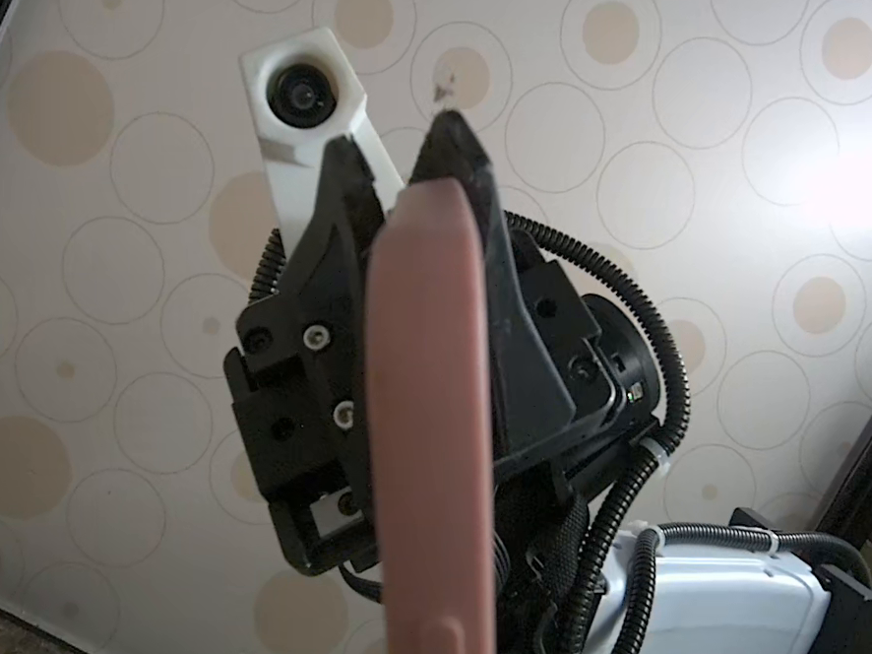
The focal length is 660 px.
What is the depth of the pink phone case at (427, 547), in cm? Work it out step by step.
Real span: about 1.1 cm
Edge pixels: (379, 549), (491, 545)
Span in the image = sqrt((491 - 379)^2 + (549 - 545)^2) = 112 px
Depth = focal length * real span / span in the image = 660 * 1.1 / 112 = 6.5 cm
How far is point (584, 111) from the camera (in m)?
0.685
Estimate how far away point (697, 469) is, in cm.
73.5
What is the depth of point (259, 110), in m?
0.199
